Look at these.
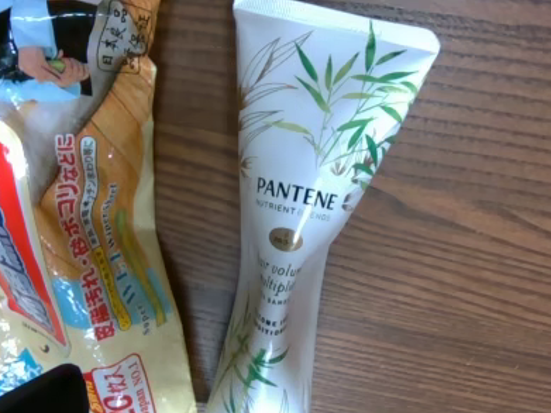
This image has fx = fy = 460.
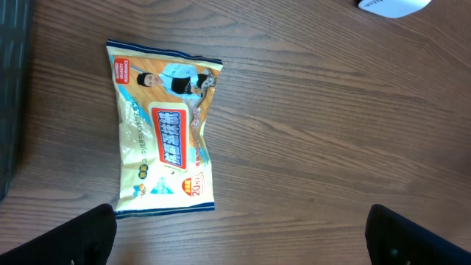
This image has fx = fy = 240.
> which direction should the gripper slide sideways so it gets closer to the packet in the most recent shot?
left
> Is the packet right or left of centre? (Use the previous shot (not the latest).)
left
